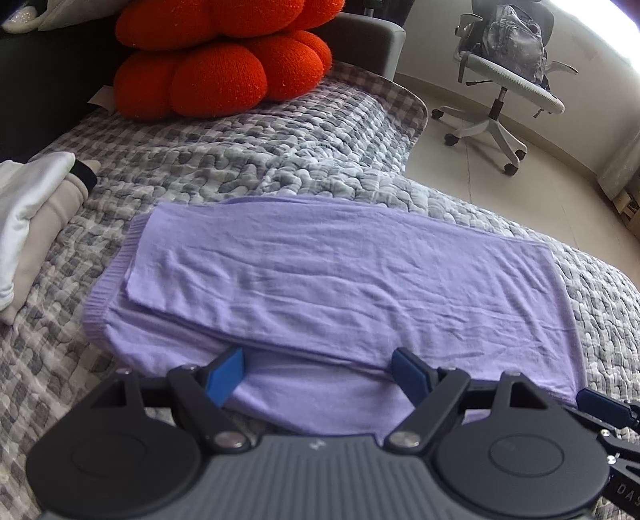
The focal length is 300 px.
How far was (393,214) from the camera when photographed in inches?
8.60

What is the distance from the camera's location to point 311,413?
0.454 feet

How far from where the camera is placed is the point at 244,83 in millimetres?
307

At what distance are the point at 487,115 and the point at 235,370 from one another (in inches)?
65.29

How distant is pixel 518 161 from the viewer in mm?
1100

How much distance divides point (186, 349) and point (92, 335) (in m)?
0.07

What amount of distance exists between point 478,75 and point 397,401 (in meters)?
1.55

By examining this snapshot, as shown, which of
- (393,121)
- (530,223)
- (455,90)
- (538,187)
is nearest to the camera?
(393,121)

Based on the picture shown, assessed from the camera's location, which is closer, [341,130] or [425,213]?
[425,213]

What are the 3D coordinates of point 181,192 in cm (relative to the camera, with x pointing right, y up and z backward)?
(-13.0, 8.7, -25.7)

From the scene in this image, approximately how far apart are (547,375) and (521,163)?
5.338 feet

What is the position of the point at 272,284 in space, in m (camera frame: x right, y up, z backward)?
(-0.026, -0.001, -0.178)

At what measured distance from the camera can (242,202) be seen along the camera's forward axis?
21.8cm

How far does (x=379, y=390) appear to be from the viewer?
0.492ft

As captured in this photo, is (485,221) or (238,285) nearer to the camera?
(238,285)

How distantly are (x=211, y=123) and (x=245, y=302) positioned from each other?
11.38 inches

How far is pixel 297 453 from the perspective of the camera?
58mm

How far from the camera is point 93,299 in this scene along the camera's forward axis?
0.504ft

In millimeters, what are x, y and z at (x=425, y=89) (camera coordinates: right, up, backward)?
(724, 1287, -1593)

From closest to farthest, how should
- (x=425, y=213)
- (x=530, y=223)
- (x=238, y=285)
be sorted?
(x=238, y=285) < (x=425, y=213) < (x=530, y=223)

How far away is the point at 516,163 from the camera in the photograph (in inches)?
43.67

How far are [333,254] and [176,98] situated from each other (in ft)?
1.01

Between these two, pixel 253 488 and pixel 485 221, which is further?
pixel 485 221
